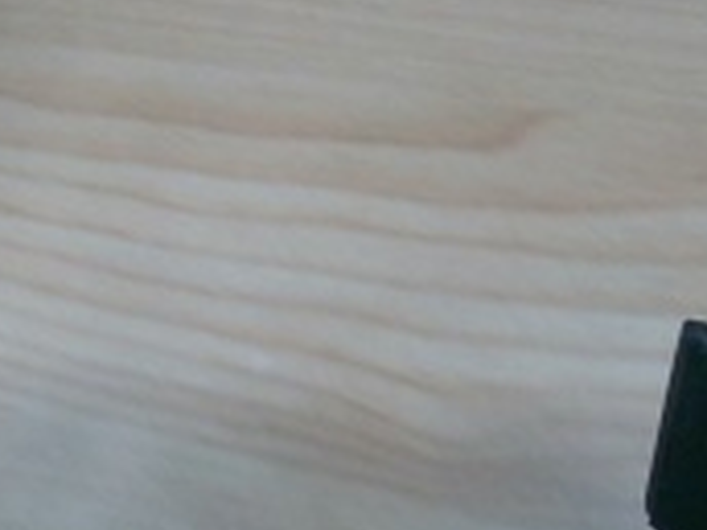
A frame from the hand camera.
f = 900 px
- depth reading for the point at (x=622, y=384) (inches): 5.5
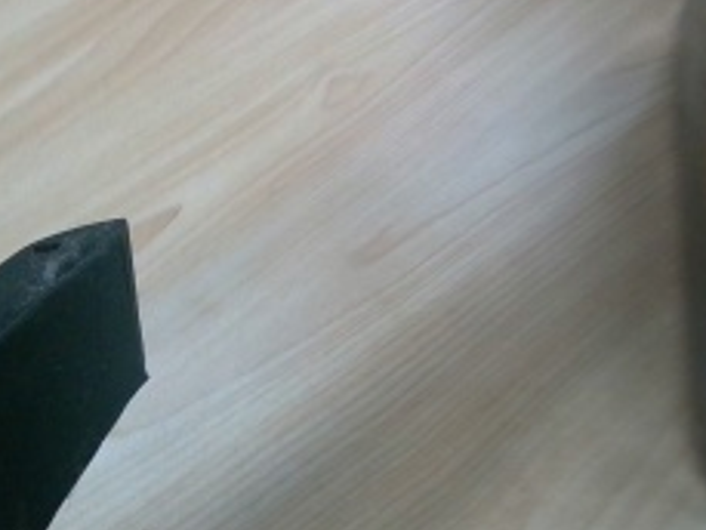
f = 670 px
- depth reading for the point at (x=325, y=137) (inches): 9.4
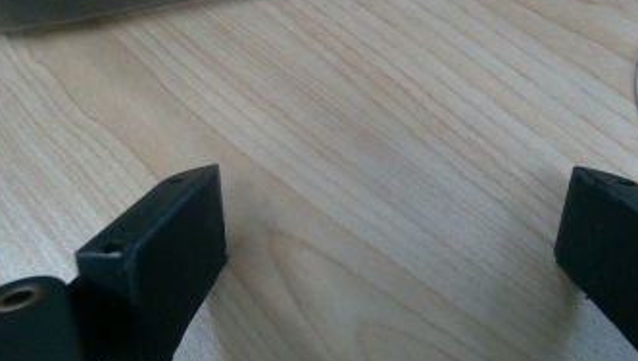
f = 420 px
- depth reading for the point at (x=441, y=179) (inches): 4.2
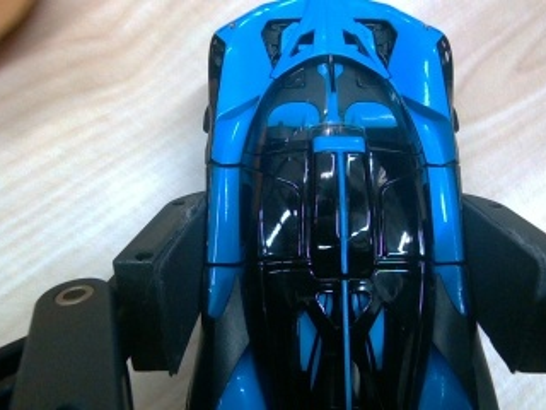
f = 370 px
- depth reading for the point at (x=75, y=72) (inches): 6.2
